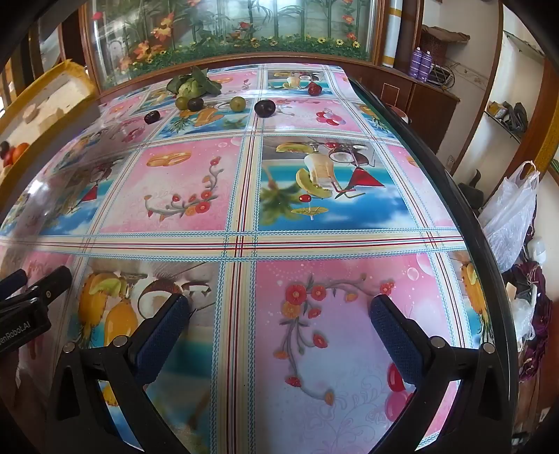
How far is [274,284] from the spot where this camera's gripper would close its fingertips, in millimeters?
11

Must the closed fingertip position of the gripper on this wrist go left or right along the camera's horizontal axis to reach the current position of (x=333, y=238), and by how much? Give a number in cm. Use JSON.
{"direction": "right", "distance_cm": 3.6}

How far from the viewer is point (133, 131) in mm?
259

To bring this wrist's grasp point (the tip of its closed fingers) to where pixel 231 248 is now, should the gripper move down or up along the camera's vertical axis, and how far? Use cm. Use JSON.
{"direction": "up", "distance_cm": 2.7}

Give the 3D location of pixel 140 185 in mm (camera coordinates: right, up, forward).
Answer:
(-134, 46, 175)

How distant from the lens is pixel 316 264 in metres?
0.128

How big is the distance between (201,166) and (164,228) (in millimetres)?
75

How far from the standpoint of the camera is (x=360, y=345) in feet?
0.320

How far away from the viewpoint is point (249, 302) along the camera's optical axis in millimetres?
114

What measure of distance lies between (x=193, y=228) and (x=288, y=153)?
117mm

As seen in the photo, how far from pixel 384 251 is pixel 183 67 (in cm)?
134.2

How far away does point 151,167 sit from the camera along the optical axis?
0.192 meters

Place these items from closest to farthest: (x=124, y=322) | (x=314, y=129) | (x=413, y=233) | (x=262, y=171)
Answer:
1. (x=124, y=322)
2. (x=413, y=233)
3. (x=262, y=171)
4. (x=314, y=129)

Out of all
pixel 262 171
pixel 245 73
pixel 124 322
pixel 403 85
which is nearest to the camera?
pixel 124 322

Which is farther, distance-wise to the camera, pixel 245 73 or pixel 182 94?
pixel 245 73

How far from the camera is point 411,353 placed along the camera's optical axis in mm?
61

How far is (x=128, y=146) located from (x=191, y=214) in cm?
19.5

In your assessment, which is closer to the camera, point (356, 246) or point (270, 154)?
point (356, 246)

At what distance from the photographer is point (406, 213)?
0.503ft

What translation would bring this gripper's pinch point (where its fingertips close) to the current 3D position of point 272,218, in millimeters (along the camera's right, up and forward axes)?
(-5, 47, 20)

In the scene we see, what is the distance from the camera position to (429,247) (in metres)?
0.134

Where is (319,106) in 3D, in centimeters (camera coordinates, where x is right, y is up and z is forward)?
(6.4, 19.4, 28.3)

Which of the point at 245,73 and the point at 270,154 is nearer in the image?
the point at 270,154

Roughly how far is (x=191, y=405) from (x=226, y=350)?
0.039m

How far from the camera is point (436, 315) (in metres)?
0.102

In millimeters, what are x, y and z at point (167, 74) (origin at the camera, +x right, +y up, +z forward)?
(-641, 928, 872)

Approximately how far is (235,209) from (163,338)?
104 millimetres
